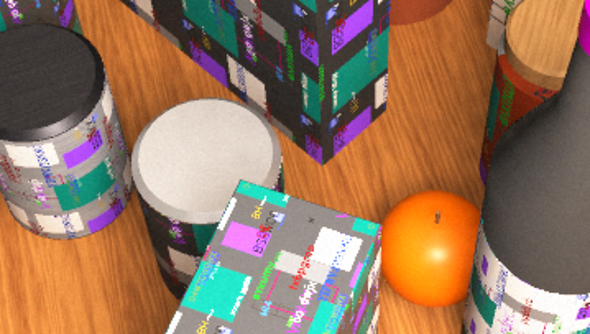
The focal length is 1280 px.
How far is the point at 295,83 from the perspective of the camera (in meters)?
0.713

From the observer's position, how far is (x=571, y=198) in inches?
19.73

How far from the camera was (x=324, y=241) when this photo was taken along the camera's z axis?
0.543 metres

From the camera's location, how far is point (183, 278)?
683 mm

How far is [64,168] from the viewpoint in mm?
679

